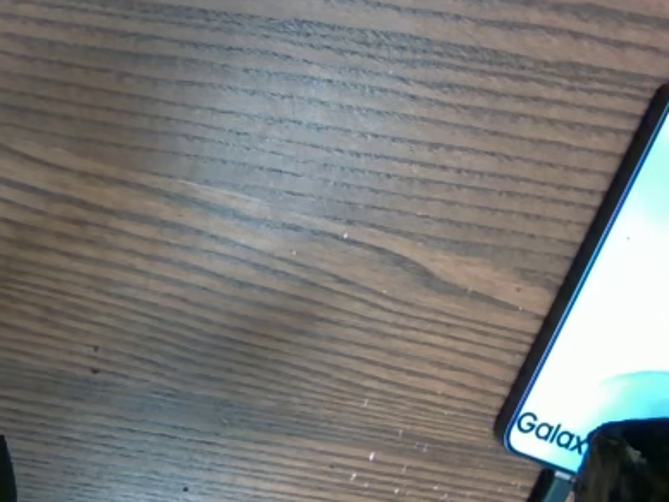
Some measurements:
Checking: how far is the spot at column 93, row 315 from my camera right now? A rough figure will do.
The depth is 18cm.

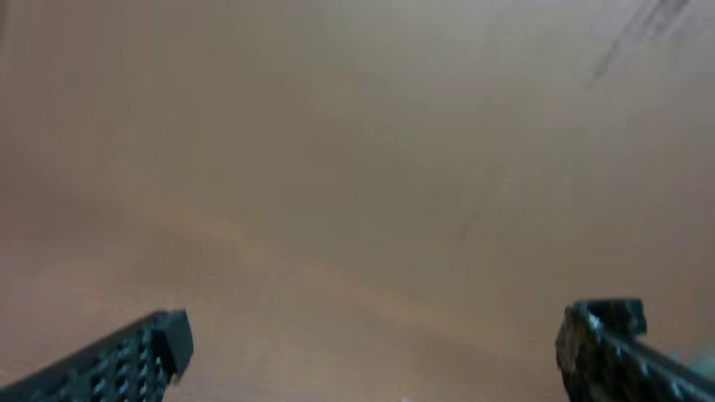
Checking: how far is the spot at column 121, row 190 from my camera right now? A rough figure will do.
The depth is 52cm.

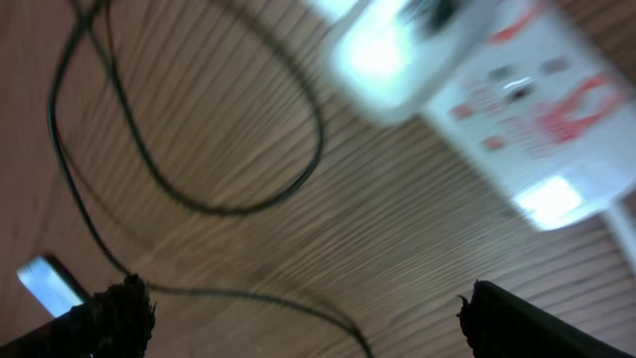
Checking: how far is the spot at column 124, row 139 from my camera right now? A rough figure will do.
The depth is 26cm.

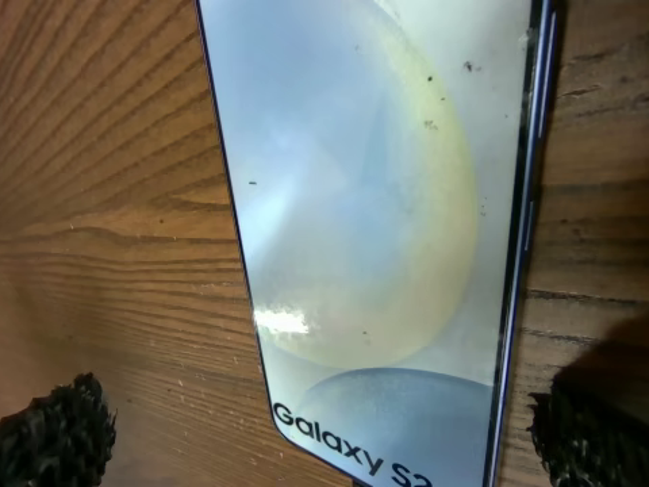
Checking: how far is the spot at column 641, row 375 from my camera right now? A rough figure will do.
The depth is 8cm.

